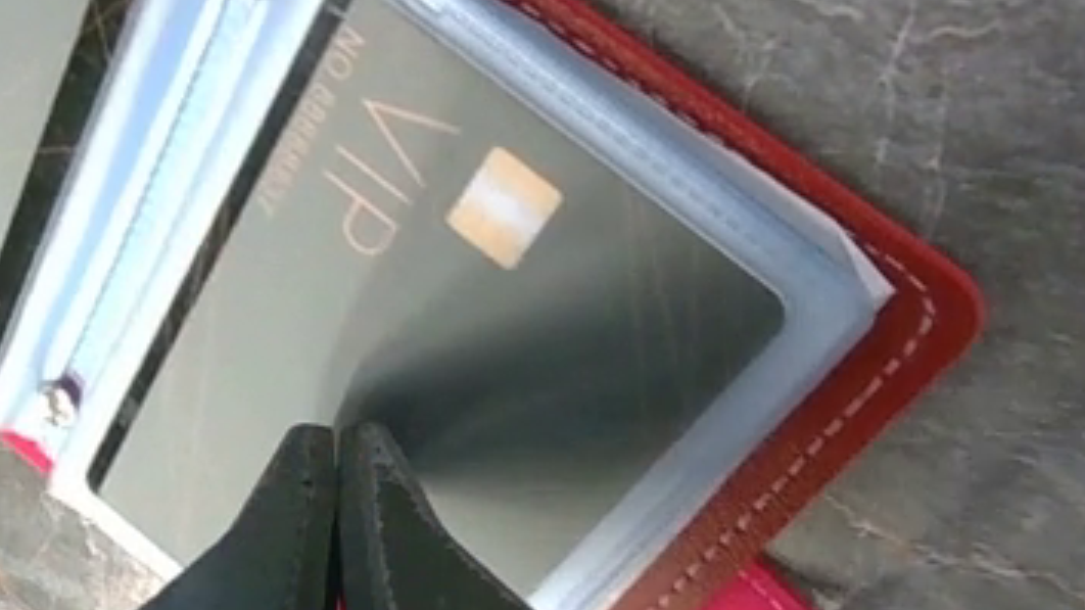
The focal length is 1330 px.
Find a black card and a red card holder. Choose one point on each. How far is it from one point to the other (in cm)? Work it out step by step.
Black card: at (452, 292), depth ≈ 14.0 cm
Red card holder: at (924, 332), depth ≈ 12.4 cm
Gap across the image ≈ 4.3 cm
Depth gap = 14.0 − 12.4 = 1.6 cm
Total distance = √(gap across the image² + depth gap²) = √(4.3² + 1.6²) = 4.6 cm
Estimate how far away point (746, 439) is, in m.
0.132
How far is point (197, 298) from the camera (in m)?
0.157
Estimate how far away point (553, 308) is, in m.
0.135
